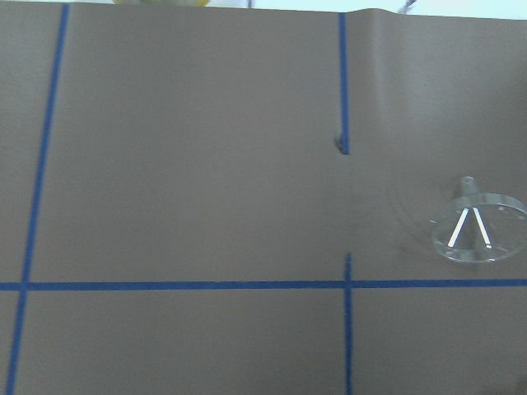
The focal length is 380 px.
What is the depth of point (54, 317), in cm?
46.5
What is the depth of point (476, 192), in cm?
52.8
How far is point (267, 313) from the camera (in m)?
0.481
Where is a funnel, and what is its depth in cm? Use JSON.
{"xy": [480, 228], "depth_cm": 51.8}
